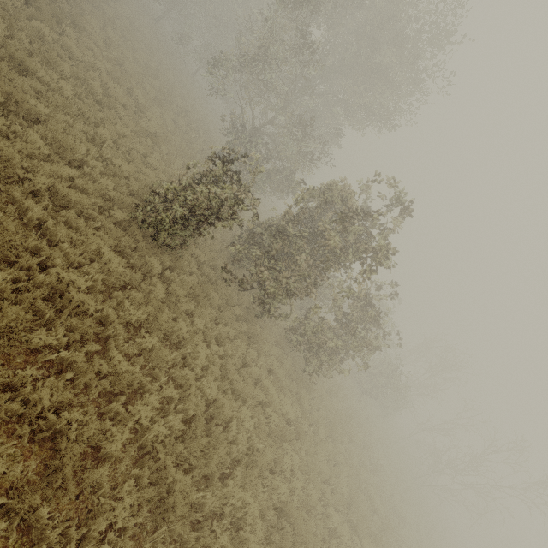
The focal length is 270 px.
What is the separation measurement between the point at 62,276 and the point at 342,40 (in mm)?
21615

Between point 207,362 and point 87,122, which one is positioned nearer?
point 207,362

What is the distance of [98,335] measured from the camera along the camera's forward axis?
573 cm

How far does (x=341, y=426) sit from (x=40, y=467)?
571 inches

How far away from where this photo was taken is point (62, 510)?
12.7 feet

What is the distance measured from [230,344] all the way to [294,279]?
3122 millimetres

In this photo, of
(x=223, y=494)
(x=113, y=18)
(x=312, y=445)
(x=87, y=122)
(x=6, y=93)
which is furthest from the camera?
(x=113, y=18)

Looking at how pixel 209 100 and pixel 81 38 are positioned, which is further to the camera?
pixel 209 100

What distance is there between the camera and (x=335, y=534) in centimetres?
913

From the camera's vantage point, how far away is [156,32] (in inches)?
1086

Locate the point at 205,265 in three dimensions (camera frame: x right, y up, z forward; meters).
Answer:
(-2.80, 0.37, 11.27)

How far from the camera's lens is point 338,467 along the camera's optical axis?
12414mm

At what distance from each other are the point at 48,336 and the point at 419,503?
2844cm

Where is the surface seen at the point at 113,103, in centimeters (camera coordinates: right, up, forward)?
(-626, 666, 1069)

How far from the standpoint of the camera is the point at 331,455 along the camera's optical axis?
11.7m

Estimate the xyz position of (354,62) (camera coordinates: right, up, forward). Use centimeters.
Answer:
(533, 1396, 1805)

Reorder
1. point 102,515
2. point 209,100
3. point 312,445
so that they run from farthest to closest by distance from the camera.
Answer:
point 209,100 > point 312,445 > point 102,515

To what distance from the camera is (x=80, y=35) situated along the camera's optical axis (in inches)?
469

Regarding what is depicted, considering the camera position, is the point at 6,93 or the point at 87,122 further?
the point at 87,122

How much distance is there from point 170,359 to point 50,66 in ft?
32.6

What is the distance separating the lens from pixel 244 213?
824 inches

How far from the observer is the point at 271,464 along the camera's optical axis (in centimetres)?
829

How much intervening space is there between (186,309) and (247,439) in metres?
4.29
